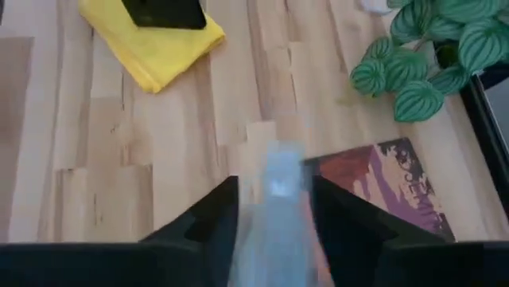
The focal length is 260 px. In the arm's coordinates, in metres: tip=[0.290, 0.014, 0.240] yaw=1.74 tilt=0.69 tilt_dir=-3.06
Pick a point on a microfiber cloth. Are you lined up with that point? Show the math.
Microfiber cloth: at (156, 52)
Where the gripper would land if lowered straight down: (247, 218)
Error right in the picture ~ -0.142 m
Error up in the picture ~ 0.241 m
Picture right, in the arm's axes = (cos(yaw), sin(yaw)) = (cos(1.74), sin(1.74)) = (-0.168, 0.986)
Picture up, in the arm's axes = (-sin(yaw), cos(yaw)) = (-0.986, -0.168)
Move = error right * picture right + error up * picture up = -0.142 * (-0.168, 0.986) + 0.241 * (-0.986, -0.168) = (-0.214, -0.180) m
Goal = tip + move = (0.290, 0.014) + (-0.214, -0.180) = (0.076, -0.166) m
Distance to move = sqrt((-0.214)**2 + (-0.180)**2) = 0.280 m
Lined up (within 0.02 m)? 0.280 >= 0.02, so no
